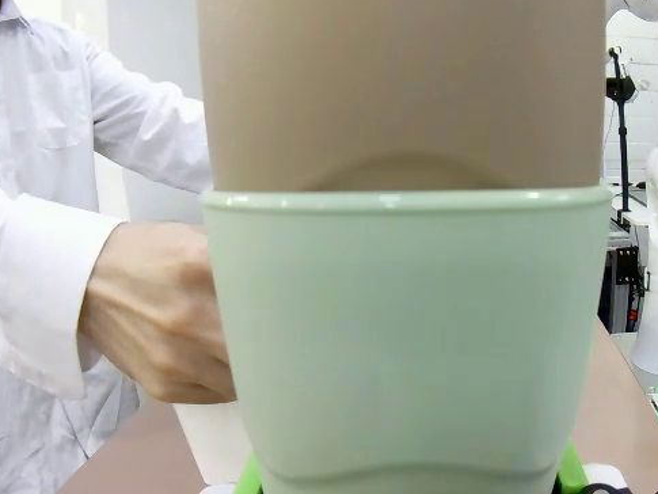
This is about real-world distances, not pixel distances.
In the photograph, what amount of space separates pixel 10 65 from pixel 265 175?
22.40 inches

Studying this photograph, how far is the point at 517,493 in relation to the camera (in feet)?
0.247

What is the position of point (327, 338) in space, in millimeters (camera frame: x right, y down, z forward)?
(0, 12, 66)

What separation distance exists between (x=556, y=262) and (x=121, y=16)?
7.407 ft

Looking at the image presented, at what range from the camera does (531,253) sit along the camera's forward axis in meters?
0.060

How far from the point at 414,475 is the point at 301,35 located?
2.61 inches

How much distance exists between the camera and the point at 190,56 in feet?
7.932

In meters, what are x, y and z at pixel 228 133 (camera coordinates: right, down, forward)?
(-0.015, -0.017, 0.070)

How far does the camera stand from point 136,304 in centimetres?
22.7

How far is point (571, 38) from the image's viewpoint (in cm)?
5.8

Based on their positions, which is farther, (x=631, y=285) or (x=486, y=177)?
(x=631, y=285)

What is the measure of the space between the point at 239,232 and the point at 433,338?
30 mm

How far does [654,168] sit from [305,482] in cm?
78.3

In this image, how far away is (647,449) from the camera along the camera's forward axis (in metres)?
0.362

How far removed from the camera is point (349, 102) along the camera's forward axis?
2.40 inches

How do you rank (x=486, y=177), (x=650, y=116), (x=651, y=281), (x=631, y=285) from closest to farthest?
1. (x=486, y=177)
2. (x=651, y=281)
3. (x=631, y=285)
4. (x=650, y=116)

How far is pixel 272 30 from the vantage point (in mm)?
61

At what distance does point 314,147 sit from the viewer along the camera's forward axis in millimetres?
64

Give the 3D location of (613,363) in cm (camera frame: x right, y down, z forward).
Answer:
(35.2, 13.9, 52.7)

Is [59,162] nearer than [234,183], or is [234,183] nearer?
[234,183]

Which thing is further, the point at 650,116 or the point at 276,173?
the point at 650,116

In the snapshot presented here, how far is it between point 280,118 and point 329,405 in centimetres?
4.1

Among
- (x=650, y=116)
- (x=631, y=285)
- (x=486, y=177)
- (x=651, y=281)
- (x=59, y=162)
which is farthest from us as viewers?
(x=650, y=116)
